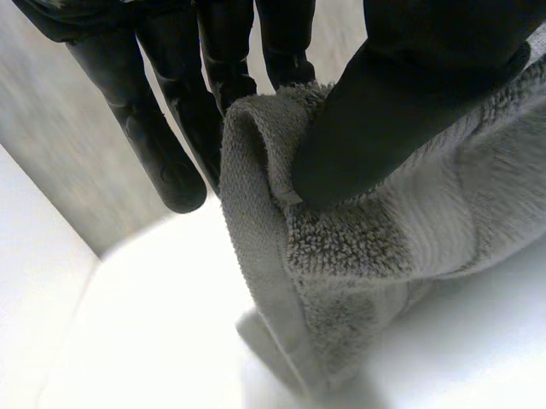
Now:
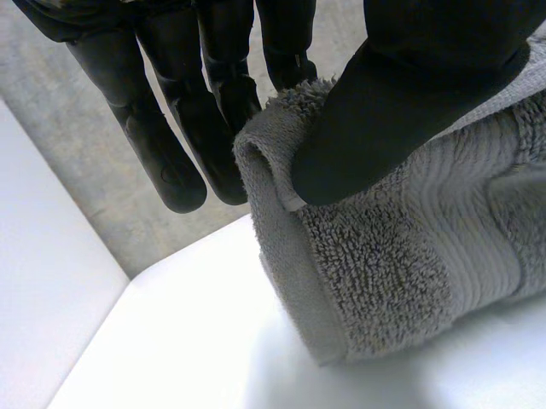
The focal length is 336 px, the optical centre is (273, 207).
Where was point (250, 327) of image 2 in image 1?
[208, 299]
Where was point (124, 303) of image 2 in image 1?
[100, 281]
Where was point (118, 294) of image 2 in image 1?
[91, 272]
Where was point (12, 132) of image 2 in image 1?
out of view
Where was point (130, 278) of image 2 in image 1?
[98, 256]
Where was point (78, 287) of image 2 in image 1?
[59, 270]
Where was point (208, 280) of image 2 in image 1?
[172, 262]
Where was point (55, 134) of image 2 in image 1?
[19, 132]
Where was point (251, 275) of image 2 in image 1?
[206, 259]
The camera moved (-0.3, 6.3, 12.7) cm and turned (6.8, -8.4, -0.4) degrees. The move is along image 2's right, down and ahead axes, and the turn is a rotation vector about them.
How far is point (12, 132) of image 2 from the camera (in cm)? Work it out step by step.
Same point in image 1: out of view, so can't triangulate
Estimated depth ~ 53.0 cm
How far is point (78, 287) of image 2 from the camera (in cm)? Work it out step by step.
Same point in image 1: (59, 270)
Lens distortion: small
Without the rotation = (59, 270) rotated by (-6.8, 8.4, 0.4) degrees = (117, 305)
Shift in x = 117 - 78 = 39 px
Pixels from centre = 117 - 273 = -156 px
Depth = (focal length * move right - pixels from centre * move ahead) / shift = (336 * (-0.3) - (-156) * 12.7) / 39 = (-100.8 - (-1981.2)) / 39 = 1880.4 / 39 = 48.2 cm
